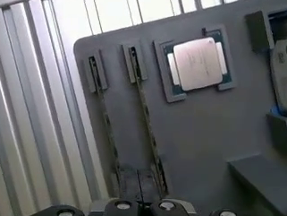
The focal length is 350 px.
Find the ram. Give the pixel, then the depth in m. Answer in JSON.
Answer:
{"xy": [146, 124], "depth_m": 0.333}

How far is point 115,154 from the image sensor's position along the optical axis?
33.3cm

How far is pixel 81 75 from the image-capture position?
1.075ft

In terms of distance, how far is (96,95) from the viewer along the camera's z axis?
1.080ft

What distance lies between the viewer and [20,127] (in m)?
0.334

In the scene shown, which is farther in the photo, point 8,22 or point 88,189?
point 88,189

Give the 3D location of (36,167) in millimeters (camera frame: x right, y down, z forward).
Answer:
(-105, 58, 339)

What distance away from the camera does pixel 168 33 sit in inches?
12.76

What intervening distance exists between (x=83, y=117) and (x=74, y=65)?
0.050 metres

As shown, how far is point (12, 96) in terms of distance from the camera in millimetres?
330

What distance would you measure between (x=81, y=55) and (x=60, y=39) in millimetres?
27

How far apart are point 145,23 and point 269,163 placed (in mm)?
163

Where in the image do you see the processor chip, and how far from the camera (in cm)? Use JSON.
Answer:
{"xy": [198, 63], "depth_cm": 31.6}

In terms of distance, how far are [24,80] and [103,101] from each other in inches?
3.19

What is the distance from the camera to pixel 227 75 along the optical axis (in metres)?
0.322

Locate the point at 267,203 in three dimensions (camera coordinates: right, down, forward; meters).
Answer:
(0.084, 0.065, 0.256)

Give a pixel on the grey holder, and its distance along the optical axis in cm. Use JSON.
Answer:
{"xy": [207, 145], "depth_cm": 34.0}

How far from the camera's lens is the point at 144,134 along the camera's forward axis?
0.334 meters
